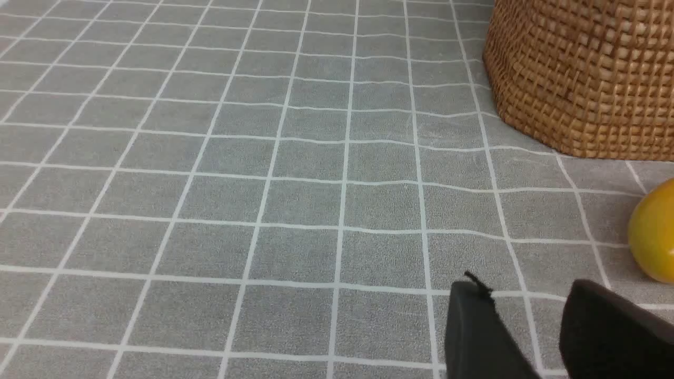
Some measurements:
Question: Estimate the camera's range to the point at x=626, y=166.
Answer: approx. 12.6 inches

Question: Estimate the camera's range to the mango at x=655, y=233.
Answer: approx. 9.1 inches

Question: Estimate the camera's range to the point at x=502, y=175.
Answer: approx. 12.2 inches

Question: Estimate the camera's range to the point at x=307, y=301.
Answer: approx. 9.5 inches

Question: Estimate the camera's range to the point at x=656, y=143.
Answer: approx. 12.4 inches

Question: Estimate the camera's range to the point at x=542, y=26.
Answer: approx. 11.9 inches

